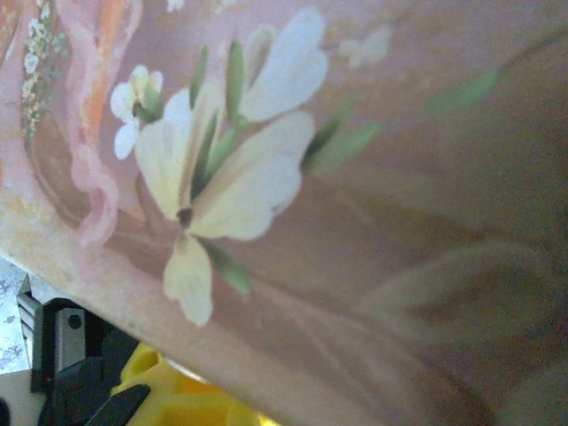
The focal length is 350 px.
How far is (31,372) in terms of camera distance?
12.8 cm

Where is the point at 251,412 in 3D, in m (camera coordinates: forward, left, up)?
(0.058, 0.006, -0.033)

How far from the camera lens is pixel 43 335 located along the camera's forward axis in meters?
0.137

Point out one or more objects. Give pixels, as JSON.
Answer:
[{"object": "painted lid", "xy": [355, 177]}]

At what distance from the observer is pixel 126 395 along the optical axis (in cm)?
6.1

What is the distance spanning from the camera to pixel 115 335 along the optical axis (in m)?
0.123

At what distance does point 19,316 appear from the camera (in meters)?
0.542

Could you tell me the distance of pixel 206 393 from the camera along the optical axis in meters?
0.062

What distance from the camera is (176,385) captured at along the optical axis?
0.210ft

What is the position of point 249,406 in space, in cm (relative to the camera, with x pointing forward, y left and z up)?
(5.9, 0.6, -3.3)

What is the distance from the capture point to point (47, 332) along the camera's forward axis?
5.43 inches
